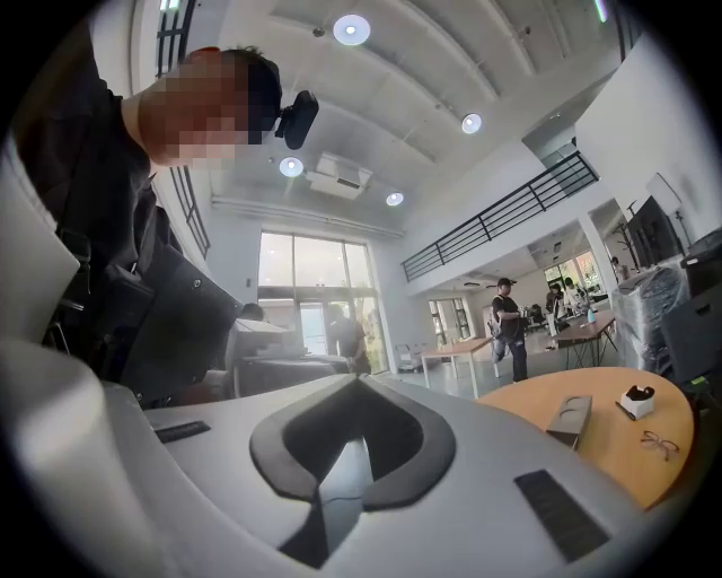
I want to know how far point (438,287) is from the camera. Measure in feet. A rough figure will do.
19
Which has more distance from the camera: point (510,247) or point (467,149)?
point (467,149)
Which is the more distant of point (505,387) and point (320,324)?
point (320,324)
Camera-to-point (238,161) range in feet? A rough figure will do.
11
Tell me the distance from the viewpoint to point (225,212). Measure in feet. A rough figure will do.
13
